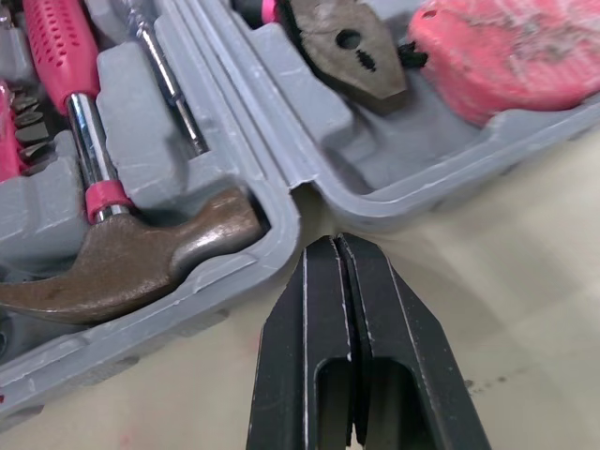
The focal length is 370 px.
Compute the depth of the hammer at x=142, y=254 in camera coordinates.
9.1 cm.
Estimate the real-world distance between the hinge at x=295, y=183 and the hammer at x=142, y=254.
4.2 cm.
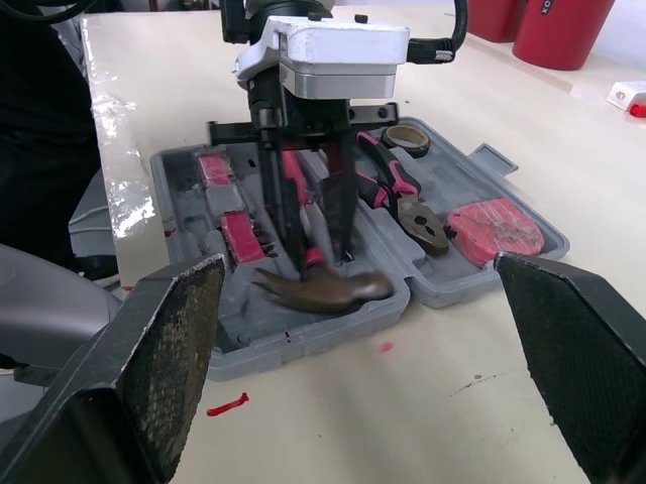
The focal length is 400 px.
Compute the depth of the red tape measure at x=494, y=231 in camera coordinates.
25.9 cm.
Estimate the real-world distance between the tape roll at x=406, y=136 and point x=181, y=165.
19.4 cm.
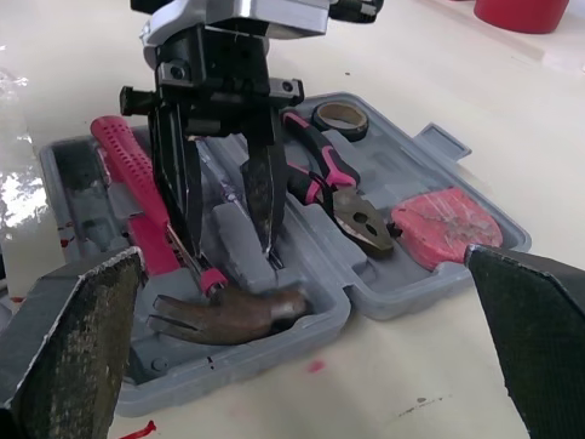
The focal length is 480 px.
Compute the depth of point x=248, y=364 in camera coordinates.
20.2 cm.
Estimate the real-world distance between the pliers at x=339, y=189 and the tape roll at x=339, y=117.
10.3 cm.
